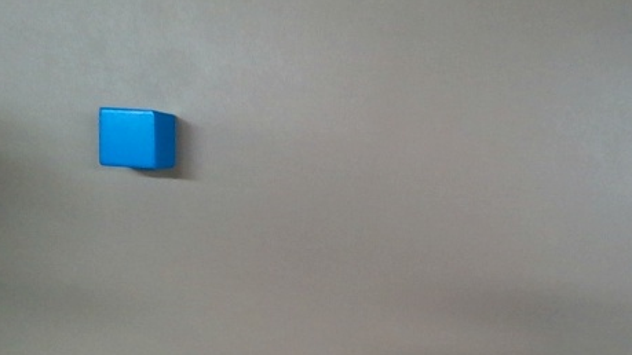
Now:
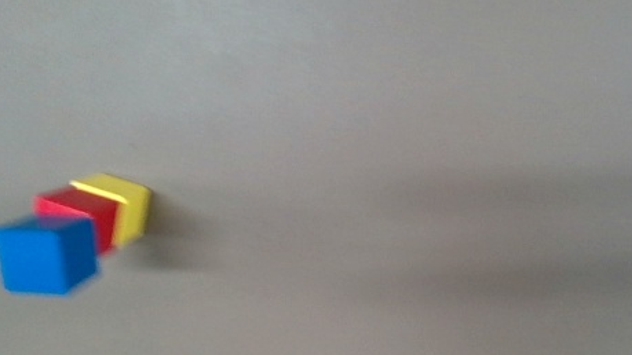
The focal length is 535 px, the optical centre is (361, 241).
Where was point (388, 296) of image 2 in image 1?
[90, 297]
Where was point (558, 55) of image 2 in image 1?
[273, 94]
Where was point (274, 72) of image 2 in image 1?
[5, 55]
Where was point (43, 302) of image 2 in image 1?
out of view
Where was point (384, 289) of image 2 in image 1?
[87, 289]
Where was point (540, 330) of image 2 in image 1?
out of view
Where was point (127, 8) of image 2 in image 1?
out of view
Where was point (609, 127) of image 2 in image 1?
[314, 170]
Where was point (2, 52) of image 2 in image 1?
out of view
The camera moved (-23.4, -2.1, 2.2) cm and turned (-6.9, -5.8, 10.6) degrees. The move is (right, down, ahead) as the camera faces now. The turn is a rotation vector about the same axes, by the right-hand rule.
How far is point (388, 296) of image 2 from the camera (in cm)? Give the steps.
Match in image 1: (90, 297)
Lens distortion: small
Corrected for the turn = (90, 297) rotated by (6.9, 5.8, -10.6) degrees = (165, 273)
Disparity in x = 165 - 388 = -223 px
Pixels from centre = 165 - 361 = -196 px
Depth = (focal length · move right - pixels from centre · move ahead) / disparity = (535 · (-23.4) - (-196) · 2.2) / (-223) = (-12519 - (-431.2)) / (-223) = -12087.8 / (-223) = 54.2 cm
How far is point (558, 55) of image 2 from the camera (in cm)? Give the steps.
Match in image 1: (273, 94)
Lens distortion: small
Corrected for the turn = (273, 94) rotated by (6.9, 5.8, -10.6) degrees = (293, 39)
Disparity in x = 293 - 558 = -265 px
Pixels from centre = 293 - 361 = -68 px
Depth = (focal length · move right - pixels from centre · move ahead) / disparity = (535 · (-23.4) - (-68) · 2.2) / (-265) = (-12519 - (-149.6)) / (-265) = -12369.4 / (-265) = 46.7 cm
